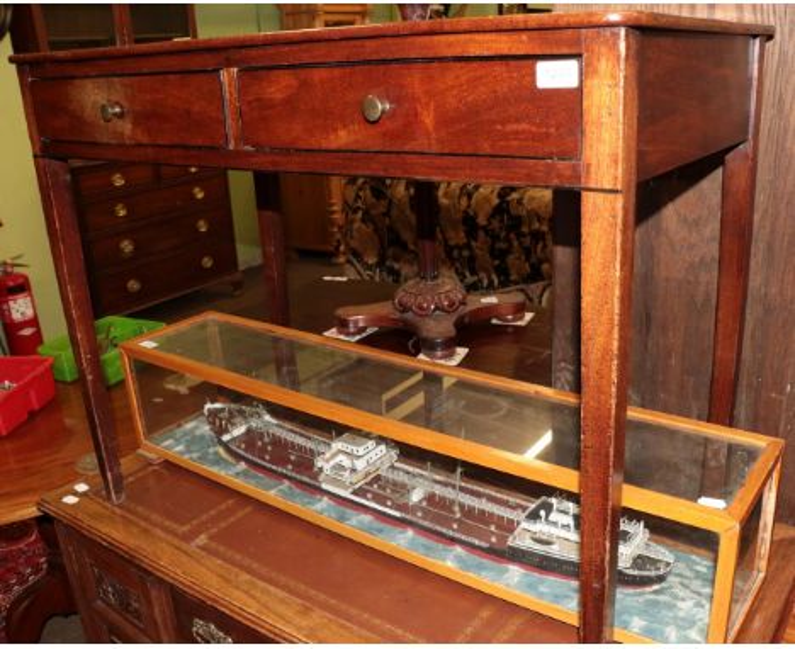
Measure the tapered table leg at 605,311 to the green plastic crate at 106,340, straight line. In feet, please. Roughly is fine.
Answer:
6
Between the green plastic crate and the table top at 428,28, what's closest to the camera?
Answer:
table top
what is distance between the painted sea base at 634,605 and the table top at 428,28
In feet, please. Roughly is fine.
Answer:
3
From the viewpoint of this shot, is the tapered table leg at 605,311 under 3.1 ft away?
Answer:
nope
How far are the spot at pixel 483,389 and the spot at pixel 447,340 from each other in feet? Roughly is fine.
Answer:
2
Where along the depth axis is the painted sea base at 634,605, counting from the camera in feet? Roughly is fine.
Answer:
6
